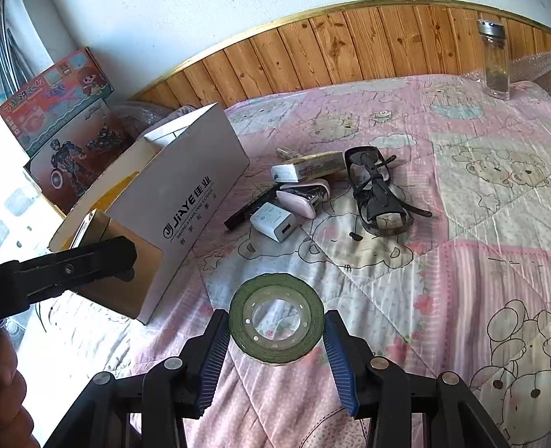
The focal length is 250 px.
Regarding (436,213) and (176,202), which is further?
(176,202)

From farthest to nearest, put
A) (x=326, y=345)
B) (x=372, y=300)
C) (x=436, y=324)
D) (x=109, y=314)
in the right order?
(x=109, y=314) → (x=372, y=300) → (x=436, y=324) → (x=326, y=345)

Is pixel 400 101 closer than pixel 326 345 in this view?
No

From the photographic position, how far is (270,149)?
42.9 centimetres

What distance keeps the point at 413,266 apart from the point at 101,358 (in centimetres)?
36.9

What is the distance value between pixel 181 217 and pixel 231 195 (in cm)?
9.3

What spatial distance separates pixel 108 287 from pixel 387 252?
209mm

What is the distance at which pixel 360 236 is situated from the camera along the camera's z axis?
22.5cm

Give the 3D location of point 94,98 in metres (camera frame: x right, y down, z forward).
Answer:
(-0.744, -0.553, 0.738)

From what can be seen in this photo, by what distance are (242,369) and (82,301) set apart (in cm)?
37.2

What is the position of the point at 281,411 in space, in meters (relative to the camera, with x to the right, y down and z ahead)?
(0.004, 0.130, 0.139)

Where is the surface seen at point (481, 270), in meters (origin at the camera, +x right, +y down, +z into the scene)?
(0.169, 0.033, 0.151)

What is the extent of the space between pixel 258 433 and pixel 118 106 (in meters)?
1.136

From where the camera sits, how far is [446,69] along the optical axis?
445mm

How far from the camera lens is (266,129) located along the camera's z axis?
50.8cm

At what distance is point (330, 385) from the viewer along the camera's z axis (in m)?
0.142

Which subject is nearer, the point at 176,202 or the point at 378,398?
the point at 378,398

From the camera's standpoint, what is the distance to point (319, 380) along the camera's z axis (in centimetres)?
14.8

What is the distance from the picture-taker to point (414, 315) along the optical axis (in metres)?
0.154

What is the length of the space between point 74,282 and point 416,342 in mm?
208

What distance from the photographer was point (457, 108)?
1.100 ft

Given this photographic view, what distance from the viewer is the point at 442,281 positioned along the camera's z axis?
162 millimetres

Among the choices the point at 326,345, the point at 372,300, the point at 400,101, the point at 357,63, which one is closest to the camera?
the point at 326,345
